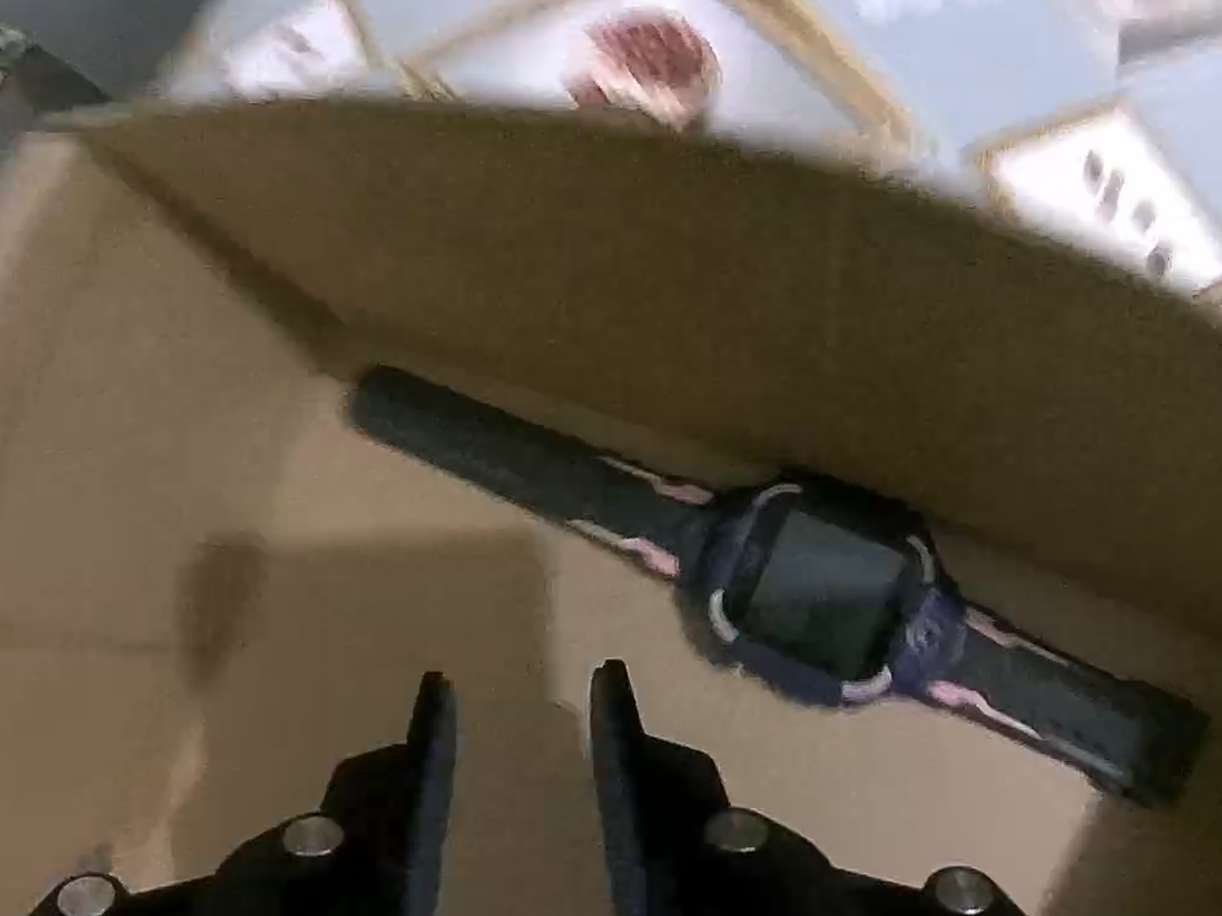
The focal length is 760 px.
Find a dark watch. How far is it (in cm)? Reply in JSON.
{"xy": [814, 581], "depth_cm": 13.3}
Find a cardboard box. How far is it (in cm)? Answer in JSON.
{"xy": [159, 587], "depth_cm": 17.3}
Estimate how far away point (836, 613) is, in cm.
13.1
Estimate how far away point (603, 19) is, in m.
0.201
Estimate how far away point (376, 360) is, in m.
0.198
